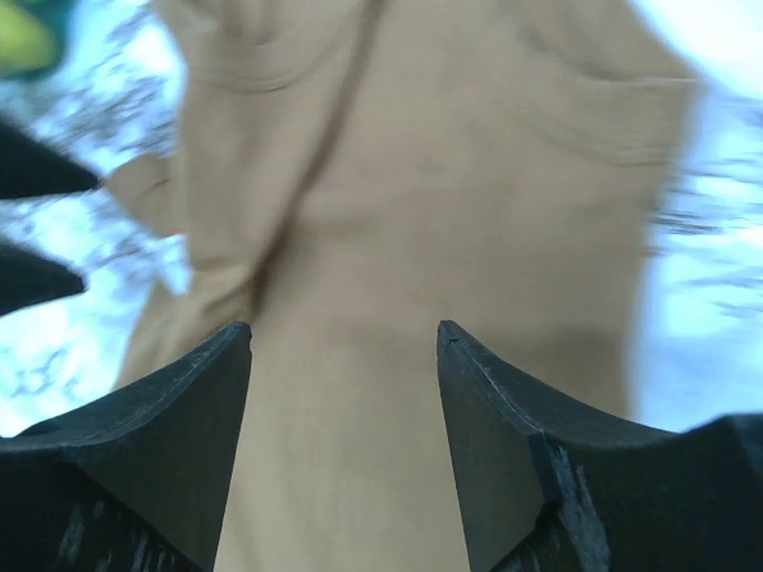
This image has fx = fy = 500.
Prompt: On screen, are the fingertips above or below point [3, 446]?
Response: above

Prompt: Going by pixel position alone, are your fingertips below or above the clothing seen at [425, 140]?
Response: below

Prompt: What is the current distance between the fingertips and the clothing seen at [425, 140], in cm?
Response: 10.4 centimetres

